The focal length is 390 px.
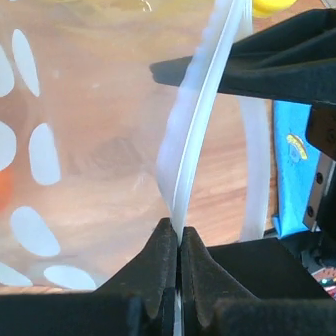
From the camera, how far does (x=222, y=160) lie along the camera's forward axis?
49.1 cm

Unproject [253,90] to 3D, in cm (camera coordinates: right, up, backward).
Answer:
(2.8, 2.5, -12.7)

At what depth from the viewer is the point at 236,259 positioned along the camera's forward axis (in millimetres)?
192

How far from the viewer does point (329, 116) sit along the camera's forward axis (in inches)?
6.73

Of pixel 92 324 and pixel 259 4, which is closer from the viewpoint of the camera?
pixel 92 324

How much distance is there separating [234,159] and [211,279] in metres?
0.42

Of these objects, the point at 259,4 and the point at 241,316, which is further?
the point at 259,4

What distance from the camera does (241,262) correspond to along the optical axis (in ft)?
0.62

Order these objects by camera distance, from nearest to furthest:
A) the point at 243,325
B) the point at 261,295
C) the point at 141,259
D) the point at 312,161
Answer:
the point at 243,325, the point at 141,259, the point at 261,295, the point at 312,161

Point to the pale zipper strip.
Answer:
[199, 129]

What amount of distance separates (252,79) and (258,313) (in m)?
0.10

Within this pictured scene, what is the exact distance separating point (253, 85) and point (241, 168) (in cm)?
38.8

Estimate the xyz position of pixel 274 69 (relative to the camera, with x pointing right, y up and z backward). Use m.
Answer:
(0.034, 0.031, -0.125)

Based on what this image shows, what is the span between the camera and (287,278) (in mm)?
183

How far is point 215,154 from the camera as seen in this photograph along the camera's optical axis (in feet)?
1.59

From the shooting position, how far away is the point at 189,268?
96 mm

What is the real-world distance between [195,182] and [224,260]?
0.28 meters

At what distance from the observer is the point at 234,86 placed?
0.13 metres
